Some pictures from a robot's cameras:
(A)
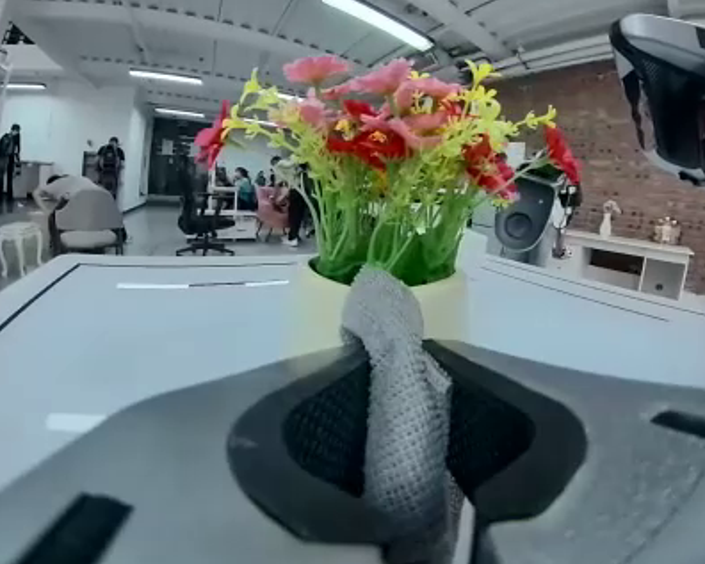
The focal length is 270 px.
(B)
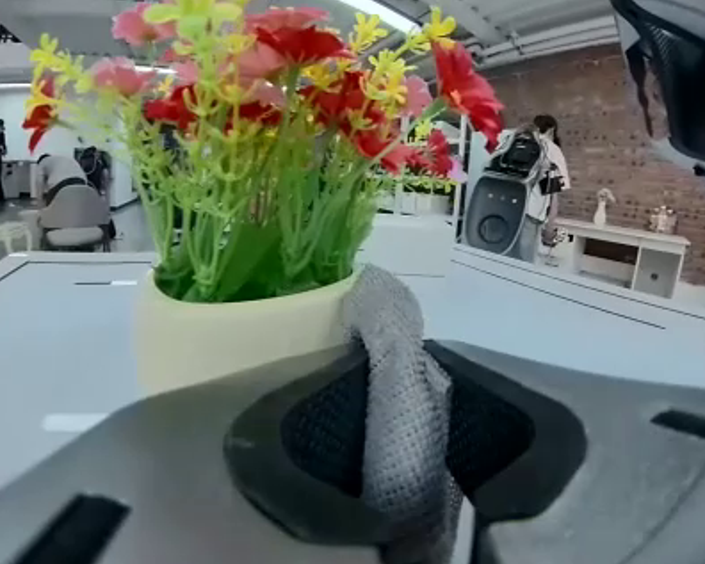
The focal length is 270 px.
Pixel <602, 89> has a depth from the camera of 57 inches.
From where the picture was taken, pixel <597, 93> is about 59 inches away.
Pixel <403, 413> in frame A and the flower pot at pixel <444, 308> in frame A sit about 3 inches from each other.
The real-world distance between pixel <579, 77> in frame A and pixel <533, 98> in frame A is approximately 24 inches.
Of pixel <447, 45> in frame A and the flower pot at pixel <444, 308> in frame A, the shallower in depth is the flower pot at pixel <444, 308> in frame A.
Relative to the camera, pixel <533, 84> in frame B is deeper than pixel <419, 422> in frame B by 75 inches.
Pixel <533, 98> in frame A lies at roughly 85 inches from the camera.
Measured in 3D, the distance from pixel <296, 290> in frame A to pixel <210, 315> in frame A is 6 inches.
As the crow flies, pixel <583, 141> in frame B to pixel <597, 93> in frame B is 21 inches.
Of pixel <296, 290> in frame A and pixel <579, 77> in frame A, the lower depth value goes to pixel <296, 290> in frame A.
